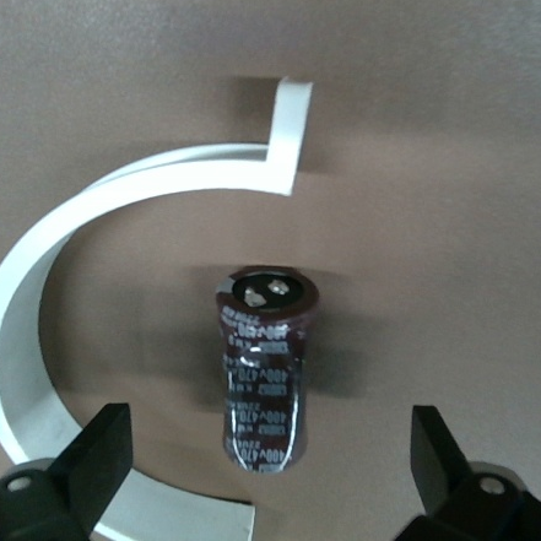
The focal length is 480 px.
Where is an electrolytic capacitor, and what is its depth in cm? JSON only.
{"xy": [264, 369], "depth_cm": 13.6}
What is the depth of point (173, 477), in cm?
19.7
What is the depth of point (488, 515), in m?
0.094
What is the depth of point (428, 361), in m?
0.169
